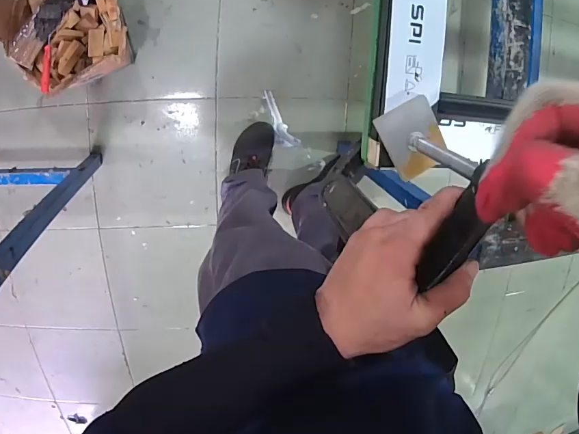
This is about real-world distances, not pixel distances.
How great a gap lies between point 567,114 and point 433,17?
0.303 m

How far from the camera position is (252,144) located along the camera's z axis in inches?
49.50

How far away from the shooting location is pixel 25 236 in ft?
2.222

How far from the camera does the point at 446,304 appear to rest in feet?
0.868

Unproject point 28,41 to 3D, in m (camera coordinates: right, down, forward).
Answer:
(-0.674, -0.430, 0.848)

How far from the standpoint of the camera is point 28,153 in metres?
1.143

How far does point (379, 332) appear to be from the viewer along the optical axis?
27.9 centimetres

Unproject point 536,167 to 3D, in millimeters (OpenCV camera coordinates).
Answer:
(82, -17, 123)

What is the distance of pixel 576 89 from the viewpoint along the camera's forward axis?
135 mm

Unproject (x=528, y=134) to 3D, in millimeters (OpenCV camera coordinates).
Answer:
(94, -33, 144)

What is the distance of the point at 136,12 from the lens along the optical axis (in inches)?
42.53

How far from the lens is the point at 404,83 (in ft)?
1.344

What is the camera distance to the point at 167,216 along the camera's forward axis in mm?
1314
